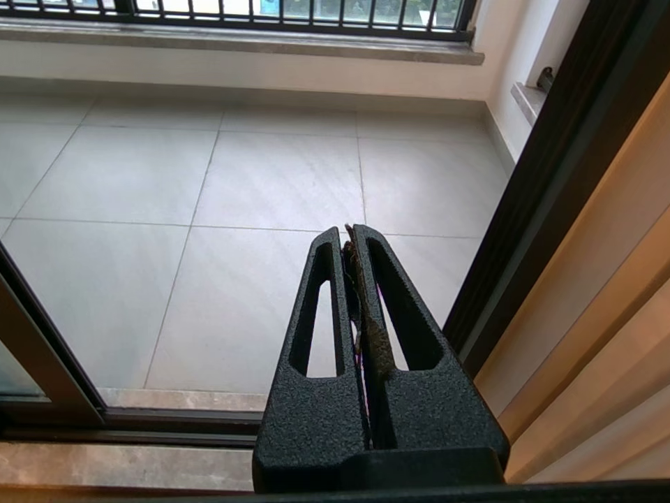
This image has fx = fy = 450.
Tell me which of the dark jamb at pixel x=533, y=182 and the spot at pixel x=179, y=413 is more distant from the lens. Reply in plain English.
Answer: It would be the spot at pixel x=179, y=413.
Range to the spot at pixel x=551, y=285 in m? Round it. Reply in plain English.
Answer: About 0.6 m from the camera.
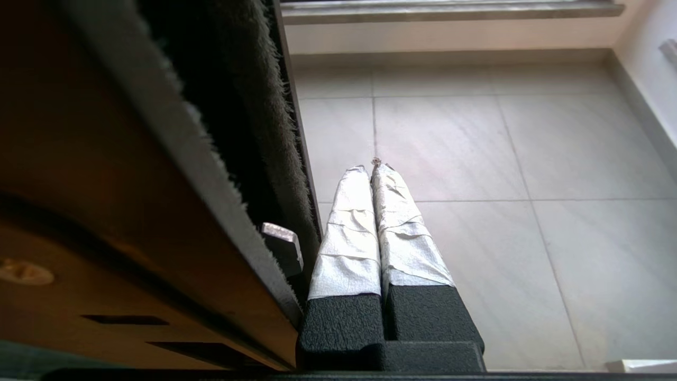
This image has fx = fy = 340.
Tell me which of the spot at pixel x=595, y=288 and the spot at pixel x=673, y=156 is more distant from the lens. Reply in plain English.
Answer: It would be the spot at pixel x=673, y=156.
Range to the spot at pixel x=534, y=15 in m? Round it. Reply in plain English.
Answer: About 1.5 m from the camera.
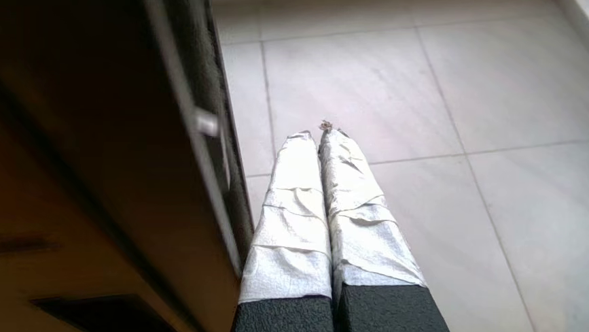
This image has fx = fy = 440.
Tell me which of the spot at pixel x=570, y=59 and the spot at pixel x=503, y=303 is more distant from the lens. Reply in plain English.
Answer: It would be the spot at pixel x=570, y=59.
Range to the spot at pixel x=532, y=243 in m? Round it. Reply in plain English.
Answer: About 1.2 m from the camera.
